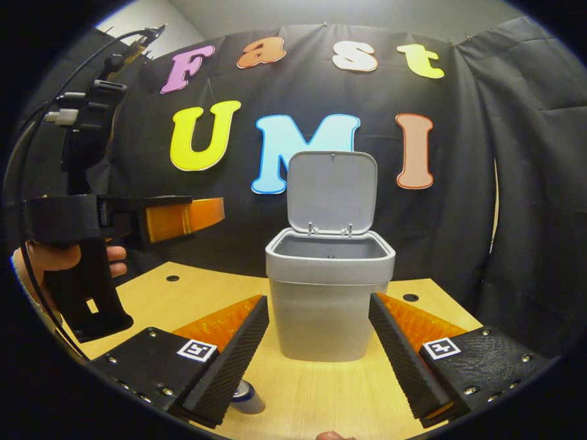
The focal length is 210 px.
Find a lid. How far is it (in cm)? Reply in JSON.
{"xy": [332, 177], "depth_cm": 43.7}
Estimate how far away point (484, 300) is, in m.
0.539
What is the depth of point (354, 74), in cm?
63.3
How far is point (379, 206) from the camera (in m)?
0.673
